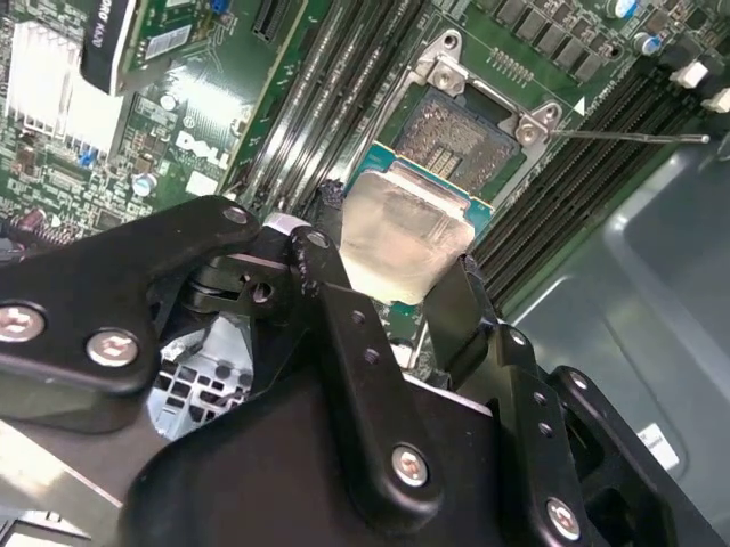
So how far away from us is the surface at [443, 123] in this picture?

Roughly 7.9 inches.

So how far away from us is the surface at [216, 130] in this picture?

Roughly 8.2 inches.

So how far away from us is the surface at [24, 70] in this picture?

Roughly 7.3 inches.

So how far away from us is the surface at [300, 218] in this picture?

Roughly 9.0 inches.

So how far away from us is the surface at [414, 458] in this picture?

Roughly 2.5 inches.

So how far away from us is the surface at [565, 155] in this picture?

Roughly 8.2 inches.

